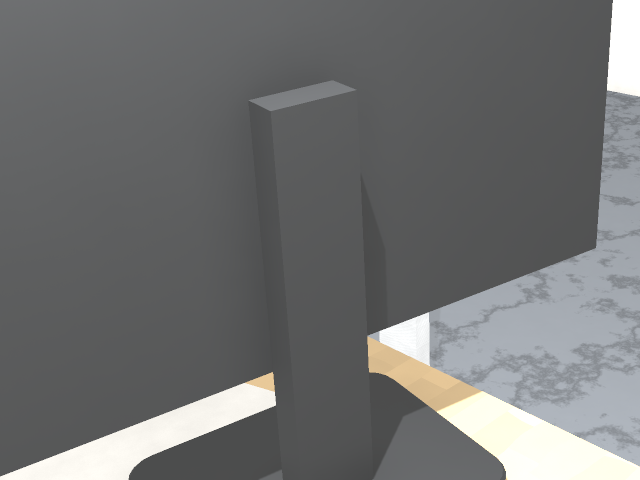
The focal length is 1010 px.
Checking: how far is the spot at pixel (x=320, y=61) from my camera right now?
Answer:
About 57.2 cm.
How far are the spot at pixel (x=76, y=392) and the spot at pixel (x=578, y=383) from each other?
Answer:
About 187.4 cm.
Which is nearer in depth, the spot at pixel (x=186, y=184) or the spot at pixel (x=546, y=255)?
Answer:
The spot at pixel (x=186, y=184).
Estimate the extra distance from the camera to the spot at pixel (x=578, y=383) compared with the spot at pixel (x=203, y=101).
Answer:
About 173.4 cm.
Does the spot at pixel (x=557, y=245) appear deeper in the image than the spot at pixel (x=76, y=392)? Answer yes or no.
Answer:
Yes.
